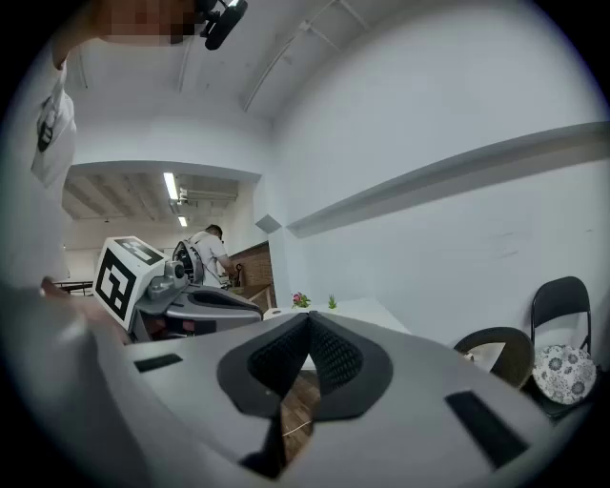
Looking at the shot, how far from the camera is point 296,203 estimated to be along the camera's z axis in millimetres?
1349

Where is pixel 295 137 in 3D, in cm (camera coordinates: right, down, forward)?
(-12.2, -111.3, 133.0)

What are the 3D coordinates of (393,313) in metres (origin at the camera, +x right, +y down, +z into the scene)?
(0.583, 0.478, 0.846)

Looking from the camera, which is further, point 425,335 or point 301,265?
point 301,265

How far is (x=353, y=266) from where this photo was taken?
1095 mm

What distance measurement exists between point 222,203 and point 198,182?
4.304 ft

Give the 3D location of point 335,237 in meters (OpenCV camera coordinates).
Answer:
(0.242, -0.044, 1.214)

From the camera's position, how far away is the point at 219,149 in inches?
49.23

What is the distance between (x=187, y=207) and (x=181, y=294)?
15.343 feet

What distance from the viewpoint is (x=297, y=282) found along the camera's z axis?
1506 millimetres

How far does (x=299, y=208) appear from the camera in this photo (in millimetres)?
1316

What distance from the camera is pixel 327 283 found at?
131.2 cm

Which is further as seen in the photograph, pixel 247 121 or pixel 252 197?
pixel 252 197

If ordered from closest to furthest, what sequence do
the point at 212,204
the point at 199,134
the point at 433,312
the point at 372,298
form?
the point at 433,312 < the point at 372,298 < the point at 199,134 < the point at 212,204

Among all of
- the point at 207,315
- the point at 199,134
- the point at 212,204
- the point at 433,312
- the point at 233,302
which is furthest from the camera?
the point at 212,204

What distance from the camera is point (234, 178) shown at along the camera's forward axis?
1.519 metres

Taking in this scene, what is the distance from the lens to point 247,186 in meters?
2.699

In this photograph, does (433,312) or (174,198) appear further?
(174,198)

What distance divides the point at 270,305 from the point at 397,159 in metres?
2.379

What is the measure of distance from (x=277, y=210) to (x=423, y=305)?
1496 mm

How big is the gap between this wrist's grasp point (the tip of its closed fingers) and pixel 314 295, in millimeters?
1449

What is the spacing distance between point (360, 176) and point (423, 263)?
0.648 metres

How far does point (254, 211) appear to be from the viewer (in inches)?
67.19

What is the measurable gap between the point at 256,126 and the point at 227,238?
3650 mm

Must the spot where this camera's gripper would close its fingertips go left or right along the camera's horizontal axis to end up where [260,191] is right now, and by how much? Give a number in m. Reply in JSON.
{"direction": "left", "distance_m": 0.534}

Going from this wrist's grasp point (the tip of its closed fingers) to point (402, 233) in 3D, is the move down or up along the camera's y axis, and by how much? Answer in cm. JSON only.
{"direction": "up", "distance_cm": 10.9}

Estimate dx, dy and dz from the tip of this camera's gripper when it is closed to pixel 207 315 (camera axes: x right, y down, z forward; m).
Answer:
(-0.092, 0.019, 0.011)
